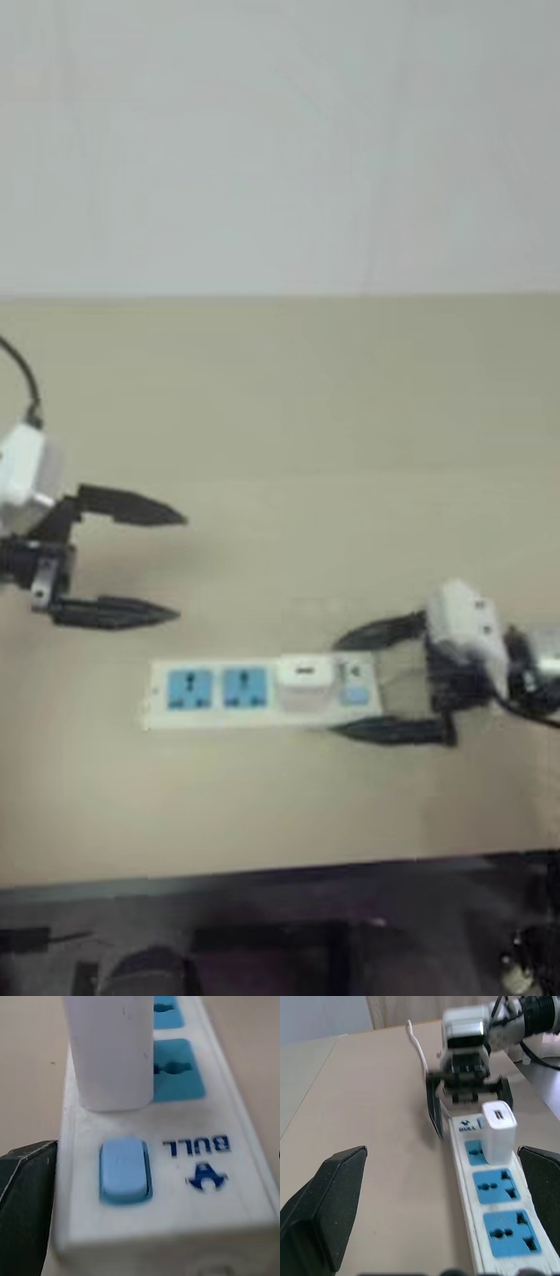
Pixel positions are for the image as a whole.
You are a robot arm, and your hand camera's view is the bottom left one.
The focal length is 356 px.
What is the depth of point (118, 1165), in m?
0.09
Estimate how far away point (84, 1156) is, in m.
0.09
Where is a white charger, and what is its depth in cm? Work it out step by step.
Position in the image: (106, 1020)
Opposite edges: (64, 1010), (152, 1006)
Size in pixels = √((152 − 64)² + (1010 − 1006)²) = 88 px
Physical size ≈ 2.3 cm
Distance from the camera = focal length × physical size ÷ size in pixels = 356 × 2.3 ÷ 88 = 9.3 cm
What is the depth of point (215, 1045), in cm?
13.4
